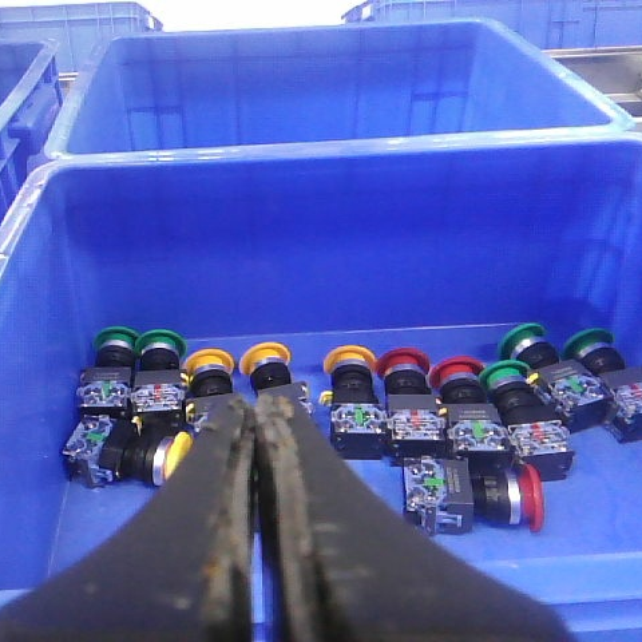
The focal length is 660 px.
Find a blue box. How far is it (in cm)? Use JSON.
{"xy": [452, 83], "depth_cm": 73.2}
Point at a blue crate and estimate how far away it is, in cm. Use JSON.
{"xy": [78, 27], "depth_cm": 133.2}
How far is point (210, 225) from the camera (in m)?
0.467
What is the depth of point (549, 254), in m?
0.504
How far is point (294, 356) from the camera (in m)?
0.517
